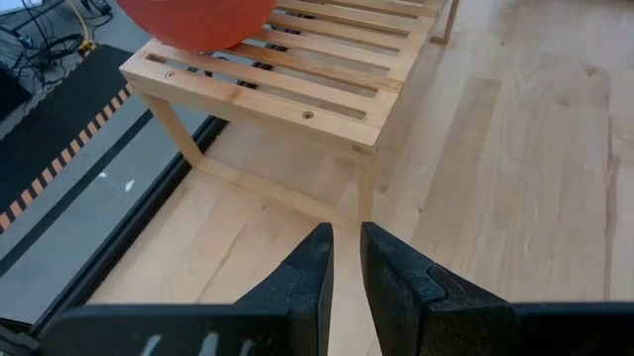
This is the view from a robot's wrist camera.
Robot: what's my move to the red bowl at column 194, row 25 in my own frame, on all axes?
left: 100 mm / up: 83 mm / forward: 155 mm
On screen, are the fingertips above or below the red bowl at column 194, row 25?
below
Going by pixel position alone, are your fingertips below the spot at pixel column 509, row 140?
yes
